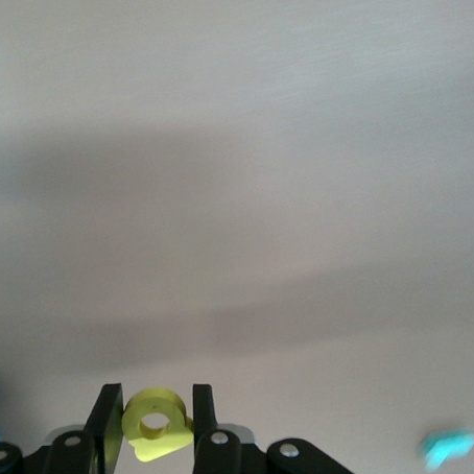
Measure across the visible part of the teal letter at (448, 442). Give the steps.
Real size: about 3.4 cm
Edge pixels: (422, 456), (471, 432)
Size in pixels = sqrt((471 - 422)^2 + (456 - 432)^2) = 55 px
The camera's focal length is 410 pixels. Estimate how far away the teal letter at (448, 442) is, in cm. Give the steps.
Distance from the camera = focal length * real size / size in pixels = 410 * 3.4 / 55 = 25.3 cm
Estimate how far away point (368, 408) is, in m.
0.246
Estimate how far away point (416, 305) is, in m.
0.223
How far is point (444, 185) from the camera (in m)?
0.201
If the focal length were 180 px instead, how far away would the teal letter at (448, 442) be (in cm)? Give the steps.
Distance from the camera = focal length * real size / size in pixels = 180 * 3.4 / 55 = 11.1 cm
